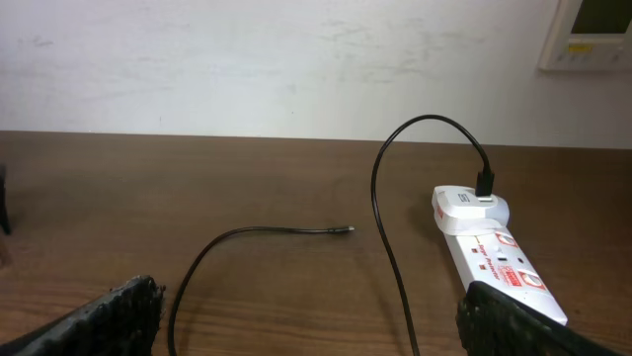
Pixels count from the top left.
Prompt: I need the distance between the fingertips and the white adapter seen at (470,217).
Response: approx. 28.5 cm

